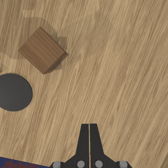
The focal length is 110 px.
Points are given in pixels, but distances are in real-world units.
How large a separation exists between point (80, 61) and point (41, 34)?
0.10m

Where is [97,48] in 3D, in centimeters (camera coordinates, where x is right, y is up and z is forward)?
(3.2, 8.4, 24.6)

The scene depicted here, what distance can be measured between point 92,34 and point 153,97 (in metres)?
0.23

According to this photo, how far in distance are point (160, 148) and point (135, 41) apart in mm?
313

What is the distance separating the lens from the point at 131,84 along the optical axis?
0.26 metres

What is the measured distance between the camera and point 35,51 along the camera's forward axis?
0.615 ft

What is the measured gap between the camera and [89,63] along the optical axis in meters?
0.25

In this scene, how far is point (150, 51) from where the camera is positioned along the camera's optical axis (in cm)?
25.1

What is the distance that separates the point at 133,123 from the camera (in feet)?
0.93

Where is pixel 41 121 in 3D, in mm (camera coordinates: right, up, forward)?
(-110, -95, 274)

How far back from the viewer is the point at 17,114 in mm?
269

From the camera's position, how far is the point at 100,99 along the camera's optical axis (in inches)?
10.59

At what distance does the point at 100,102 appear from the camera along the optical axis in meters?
0.27

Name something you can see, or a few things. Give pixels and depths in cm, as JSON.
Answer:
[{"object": "coaster", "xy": [11, 92], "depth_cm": 25.4}, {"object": "block", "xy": [43, 51], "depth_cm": 18.8}]
